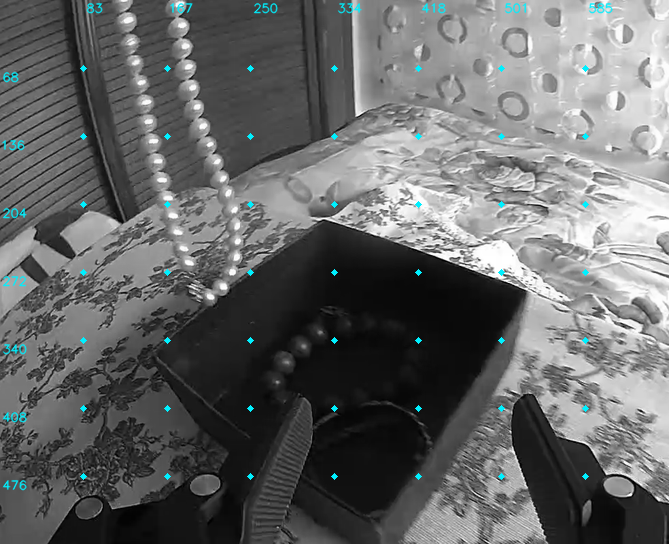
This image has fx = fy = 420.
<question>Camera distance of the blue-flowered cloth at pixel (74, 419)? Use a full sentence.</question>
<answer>The blue-flowered cloth at pixel (74, 419) sits 0.222 metres from the camera.</answer>
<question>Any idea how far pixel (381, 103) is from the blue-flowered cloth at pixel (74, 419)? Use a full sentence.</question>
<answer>The blue-flowered cloth at pixel (74, 419) lies at a distance from pixel (381, 103) of about 2.291 metres.</answer>
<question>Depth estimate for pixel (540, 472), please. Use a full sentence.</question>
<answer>Pixel (540, 472) appears at a camera distance of 0.079 metres.</answer>
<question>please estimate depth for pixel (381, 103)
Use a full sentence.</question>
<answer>The camera sees pixel (381, 103) at a depth of 2.222 metres.</answer>
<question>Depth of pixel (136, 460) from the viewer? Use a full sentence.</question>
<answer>The distance between the lens and pixel (136, 460) is 0.197 metres.</answer>
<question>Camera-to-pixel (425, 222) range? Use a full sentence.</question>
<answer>Looking through the camera, pixel (425, 222) is about 0.834 metres away.</answer>
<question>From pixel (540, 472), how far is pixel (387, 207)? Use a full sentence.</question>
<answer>The vector from pixel (540, 472) to pixel (387, 207) has a length of 0.777 metres.</answer>
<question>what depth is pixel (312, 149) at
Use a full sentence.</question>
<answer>From the viewpoint of this photo, pixel (312, 149) is 1.155 metres away.</answer>
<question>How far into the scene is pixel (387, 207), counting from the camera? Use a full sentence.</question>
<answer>From the lens, pixel (387, 207) is about 0.833 metres away.</answer>
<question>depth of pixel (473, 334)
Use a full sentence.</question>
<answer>Pixel (473, 334) is at a depth of 0.205 metres.</answer>
